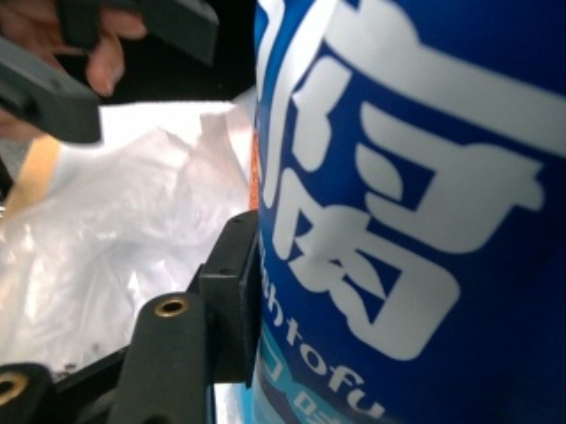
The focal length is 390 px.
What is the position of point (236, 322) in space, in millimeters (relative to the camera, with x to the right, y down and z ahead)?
(-9, 21, 74)

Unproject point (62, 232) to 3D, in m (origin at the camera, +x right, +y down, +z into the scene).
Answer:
(-0.103, 0.010, 0.187)

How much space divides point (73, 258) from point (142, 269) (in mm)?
32

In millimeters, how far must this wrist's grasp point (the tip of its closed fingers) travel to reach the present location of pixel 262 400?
50

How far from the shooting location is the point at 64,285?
18.8 cm

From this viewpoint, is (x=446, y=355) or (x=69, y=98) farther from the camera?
(x=69, y=98)

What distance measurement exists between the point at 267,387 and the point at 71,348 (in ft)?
0.467

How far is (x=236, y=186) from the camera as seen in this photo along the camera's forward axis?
8.37 inches

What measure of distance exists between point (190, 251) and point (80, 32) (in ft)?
0.396

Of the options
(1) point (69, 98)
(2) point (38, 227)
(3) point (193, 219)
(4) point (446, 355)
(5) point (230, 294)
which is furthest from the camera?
(3) point (193, 219)

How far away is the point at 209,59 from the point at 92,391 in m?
0.157

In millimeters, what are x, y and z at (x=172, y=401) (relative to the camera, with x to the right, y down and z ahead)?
(-14, 24, 50)

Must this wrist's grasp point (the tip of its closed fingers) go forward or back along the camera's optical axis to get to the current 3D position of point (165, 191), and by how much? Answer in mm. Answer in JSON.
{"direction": "forward", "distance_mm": 97}

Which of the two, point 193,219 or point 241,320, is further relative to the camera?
point 193,219

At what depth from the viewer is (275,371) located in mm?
67

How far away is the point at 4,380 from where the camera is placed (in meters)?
0.057

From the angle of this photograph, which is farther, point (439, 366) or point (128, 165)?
point (128, 165)

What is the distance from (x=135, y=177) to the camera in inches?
8.02

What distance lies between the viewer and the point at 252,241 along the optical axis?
3.51 inches

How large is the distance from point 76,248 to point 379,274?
18.7cm

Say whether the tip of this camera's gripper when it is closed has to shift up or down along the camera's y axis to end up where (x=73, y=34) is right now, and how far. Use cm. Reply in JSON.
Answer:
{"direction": "up", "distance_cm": 9.3}

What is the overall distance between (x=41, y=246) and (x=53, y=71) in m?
0.086

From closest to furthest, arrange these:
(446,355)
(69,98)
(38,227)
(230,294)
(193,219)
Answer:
(446,355), (230,294), (69,98), (38,227), (193,219)

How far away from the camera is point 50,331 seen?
0.597 ft

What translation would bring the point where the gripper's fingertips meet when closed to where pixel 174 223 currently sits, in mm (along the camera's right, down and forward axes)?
(-74, 0, 100)

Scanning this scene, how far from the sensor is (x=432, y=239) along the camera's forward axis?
0.125 ft

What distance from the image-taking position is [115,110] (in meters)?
0.343
